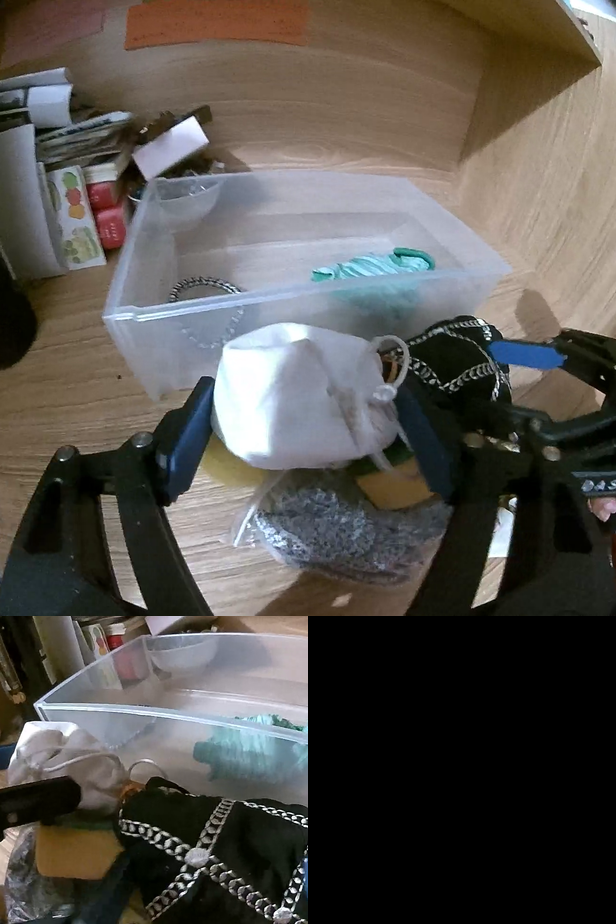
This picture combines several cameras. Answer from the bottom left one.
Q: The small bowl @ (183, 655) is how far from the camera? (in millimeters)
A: The small bowl @ (183, 655) sits about 282 millimeters away.
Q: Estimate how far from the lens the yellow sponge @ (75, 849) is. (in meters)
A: Close to 0.131 meters.
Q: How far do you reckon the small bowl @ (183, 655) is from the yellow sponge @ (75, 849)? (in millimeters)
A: Just about 238 millimeters.
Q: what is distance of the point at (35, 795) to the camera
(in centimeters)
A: Its depth is about 11.3 centimeters.
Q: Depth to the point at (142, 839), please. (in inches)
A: The depth is 4.7 inches.
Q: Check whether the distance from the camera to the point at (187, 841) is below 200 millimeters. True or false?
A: true
